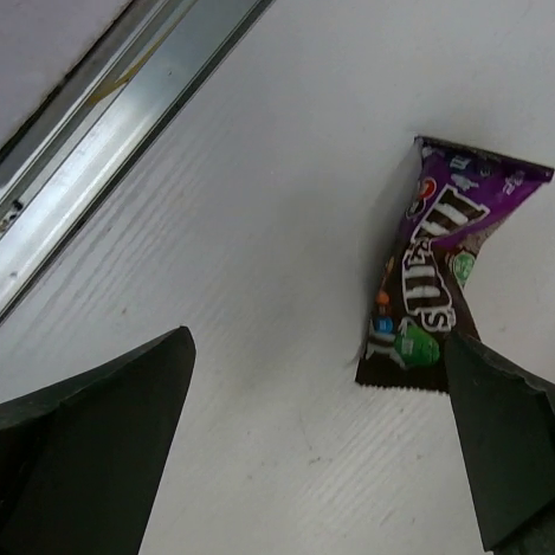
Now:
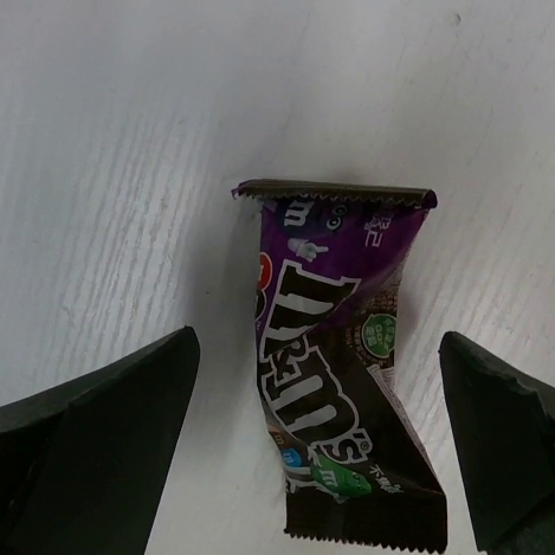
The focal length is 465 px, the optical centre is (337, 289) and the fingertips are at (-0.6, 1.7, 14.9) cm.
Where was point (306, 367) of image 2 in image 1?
[428, 260]
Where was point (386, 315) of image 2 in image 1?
[470, 255]
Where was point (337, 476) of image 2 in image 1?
[415, 345]
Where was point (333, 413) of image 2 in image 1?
[437, 293]
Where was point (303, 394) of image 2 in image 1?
[422, 275]
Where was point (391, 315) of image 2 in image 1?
[473, 256]
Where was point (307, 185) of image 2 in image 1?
[470, 147]
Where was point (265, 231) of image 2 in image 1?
[434, 166]
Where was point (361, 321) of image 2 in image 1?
[456, 253]
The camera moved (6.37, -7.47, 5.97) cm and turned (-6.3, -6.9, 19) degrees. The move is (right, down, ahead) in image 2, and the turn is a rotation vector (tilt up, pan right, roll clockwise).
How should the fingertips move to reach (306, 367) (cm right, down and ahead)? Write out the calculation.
Match in image 1: (428, 260)
Lens distortion: small
Without the rotation = (428, 260) rotated by (6.3, 6.9, -19) degrees = (465, 168)
Shift in y = 168 - 367 = -199 px
Pixels from centre = 168 - 289 = -121 px
Depth = (focal length × move down - pixels from centre × move ahead) / shift = (465 × (-7.47) - (-121) × 5.97) / (-199) = (-3473.55 - (-722.37)) / (-199) = -2751.18 / (-199) = 13.8 cm
Right of the camera = (x - centre x) × depth / focal length = (306 - 337) × 13.8 / 465 = -0.9 cm
Down from the camera = (y - centre y) × depth / focal length = (367 - 289) × 13.8 / 465 = 2.3 cm
From the fingertips = (right, down, depth) - fingertips = (-0.9, 2.3, 13.8) - (-0.6, 1.7, 14.9) = (-0.3, 0.6, -1.1) cm
Is that point where the fingertips would close? yes
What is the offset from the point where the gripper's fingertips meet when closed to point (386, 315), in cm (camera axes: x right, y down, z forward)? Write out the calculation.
Match in image 1: (470, 255)
Lens distortion: small
Without the rotation = (470, 255) rotated by (6.3, 6.9, -19) degrees = (507, 147)
Shift in y = 147 - 315 = -168 px
Pixels from centre = 147 - 289 = -142 px
Depth = (focal length × move down - pixels from centre × move ahead) / shift = (465 × (-7.47) - (-142) × 5.97) / (-168) = (-3473.55 - (-847.74)) / (-168) = -2625.81 / (-168) = 15.6 cm
Right of the camera = (x - centre x) × depth / focal length = (386 - 337) × 15.6 / 465 = 1.6 cm
Down from the camera = (y - centre y) × depth / focal length = (315 - 289) × 15.6 / 465 = 0.9 cm
From the fingertips = (right, down, depth) - fingertips = (1.6, 0.9, 15.6) - (-0.6, 1.7, 14.9) = (2.2, -0.8, 0.7) cm
Is that point where the fingertips would close? maybe
